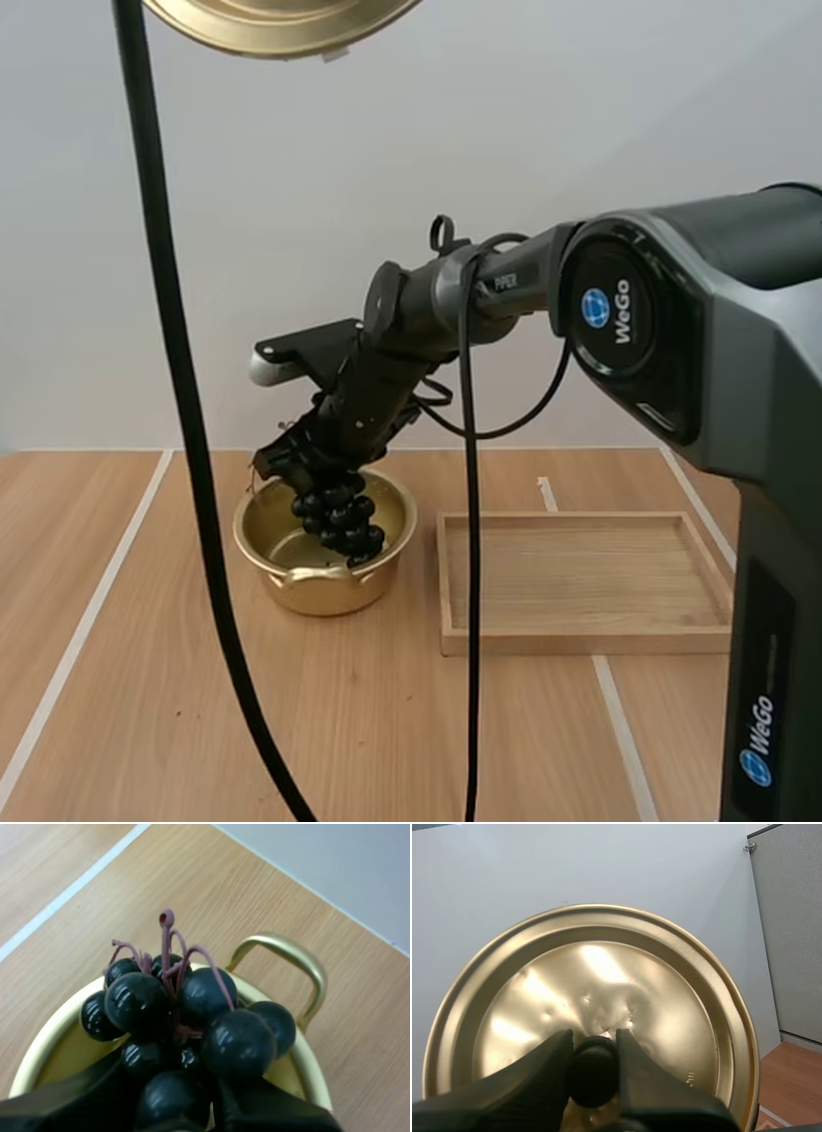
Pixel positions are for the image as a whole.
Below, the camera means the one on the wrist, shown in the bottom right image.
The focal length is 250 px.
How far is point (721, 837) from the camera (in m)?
0.588
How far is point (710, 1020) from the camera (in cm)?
13.9
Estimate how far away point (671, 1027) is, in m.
0.140
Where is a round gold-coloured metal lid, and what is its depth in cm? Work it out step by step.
Pixel: (668, 985)
Endpoints: (447, 993), (751, 1024)
Size in pixels = √((751 - 447)² + (1024 - 993)²) = 306 px
Real size ≈ 16.2 cm
Depth = focal length · real size / size in pixels = 250 · 16.2 / 306 = 13.2 cm
